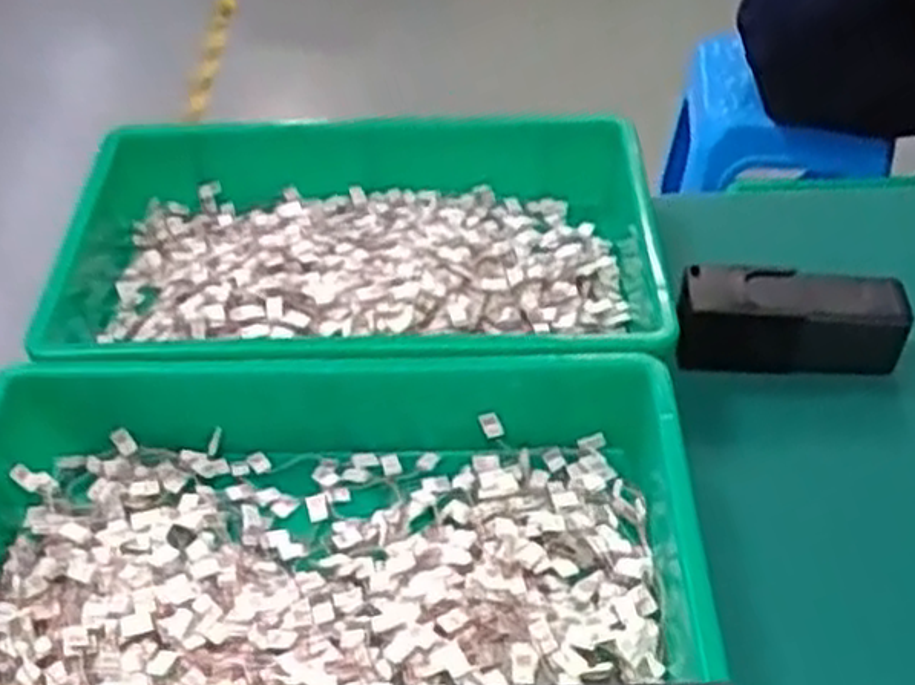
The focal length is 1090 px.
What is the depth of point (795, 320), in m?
0.758
